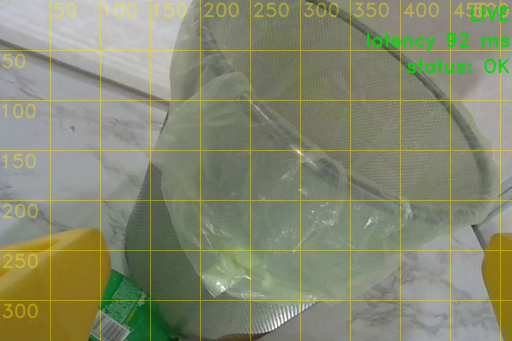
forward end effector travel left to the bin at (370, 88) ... 31.7 cm.
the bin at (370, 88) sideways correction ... 7.9 cm right.
